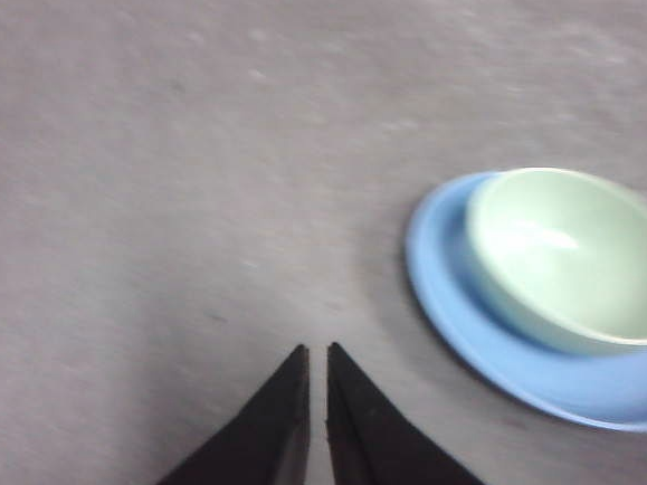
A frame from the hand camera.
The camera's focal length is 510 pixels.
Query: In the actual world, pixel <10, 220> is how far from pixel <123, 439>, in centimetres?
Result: 19 cm
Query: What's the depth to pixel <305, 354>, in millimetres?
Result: 132 mm
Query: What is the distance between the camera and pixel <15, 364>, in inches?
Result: 11 in
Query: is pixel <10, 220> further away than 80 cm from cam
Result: no
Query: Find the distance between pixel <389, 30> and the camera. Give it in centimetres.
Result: 59 cm
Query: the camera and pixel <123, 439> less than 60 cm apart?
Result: yes
